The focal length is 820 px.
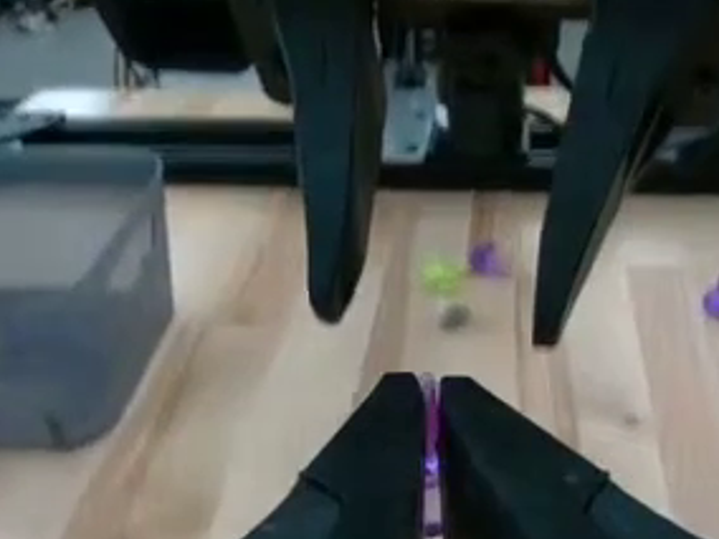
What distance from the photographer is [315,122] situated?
0.486 ft

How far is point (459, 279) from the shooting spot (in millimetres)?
448

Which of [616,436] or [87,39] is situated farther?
[87,39]

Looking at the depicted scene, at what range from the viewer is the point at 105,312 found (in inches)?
13.64

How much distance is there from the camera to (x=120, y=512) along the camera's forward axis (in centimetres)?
32.6

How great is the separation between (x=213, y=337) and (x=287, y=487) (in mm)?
112

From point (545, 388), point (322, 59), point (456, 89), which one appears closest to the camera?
point (322, 59)

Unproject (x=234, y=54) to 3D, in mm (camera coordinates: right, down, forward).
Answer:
(-30, -51, 196)

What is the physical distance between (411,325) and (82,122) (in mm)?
347

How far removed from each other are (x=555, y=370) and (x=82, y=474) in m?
0.215

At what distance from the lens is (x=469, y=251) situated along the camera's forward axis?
47.1cm

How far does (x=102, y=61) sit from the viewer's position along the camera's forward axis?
3.369 metres

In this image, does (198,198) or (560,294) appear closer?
(560,294)

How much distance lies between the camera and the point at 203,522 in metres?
0.320

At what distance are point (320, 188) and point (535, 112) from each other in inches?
17.60

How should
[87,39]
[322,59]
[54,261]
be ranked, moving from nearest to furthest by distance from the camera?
1. [322,59]
2. [54,261]
3. [87,39]

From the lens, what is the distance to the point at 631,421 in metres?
0.350

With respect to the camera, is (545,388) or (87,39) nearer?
(545,388)

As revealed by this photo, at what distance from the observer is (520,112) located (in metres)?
0.529

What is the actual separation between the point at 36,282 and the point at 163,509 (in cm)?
19.6

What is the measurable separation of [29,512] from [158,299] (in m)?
0.121

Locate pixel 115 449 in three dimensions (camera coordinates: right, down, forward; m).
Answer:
(-0.107, 0.078, 0.357)

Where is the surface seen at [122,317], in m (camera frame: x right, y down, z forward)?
(-0.106, 0.021, 0.366)
